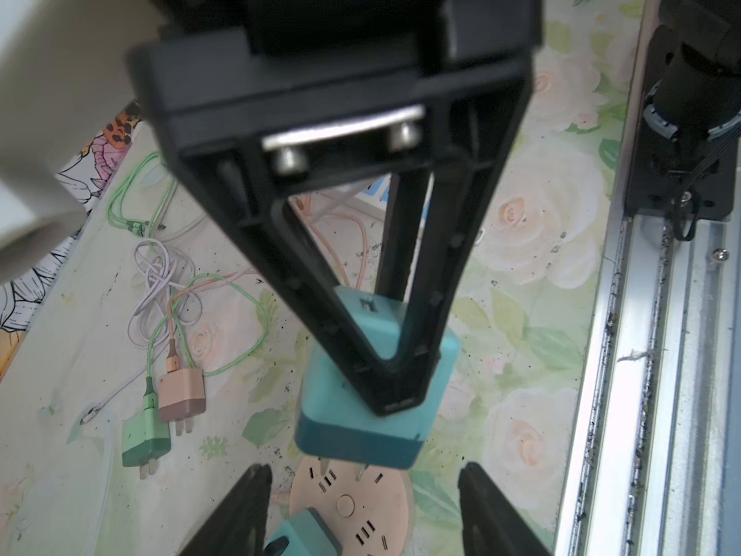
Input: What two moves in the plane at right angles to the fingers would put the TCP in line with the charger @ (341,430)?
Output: left by 0.6 cm, up by 1.0 cm
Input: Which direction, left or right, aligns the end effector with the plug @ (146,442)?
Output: left
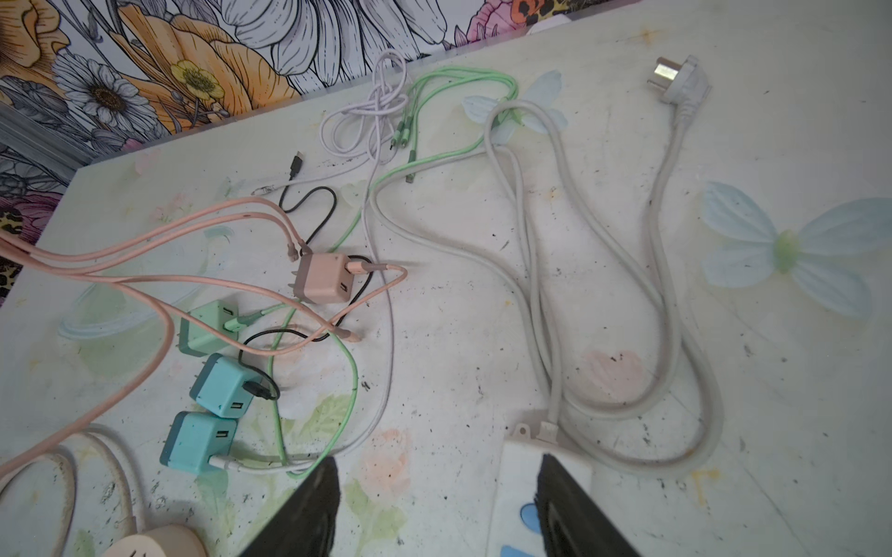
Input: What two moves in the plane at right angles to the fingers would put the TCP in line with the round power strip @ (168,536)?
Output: left by 20.8 cm, down by 17.9 cm
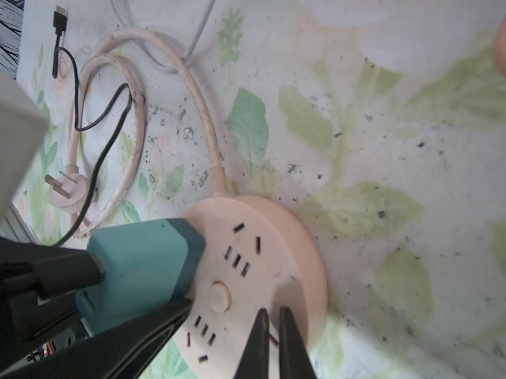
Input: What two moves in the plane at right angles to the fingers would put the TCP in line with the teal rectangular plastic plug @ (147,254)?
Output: left by 5.5 cm, up by 2.1 cm
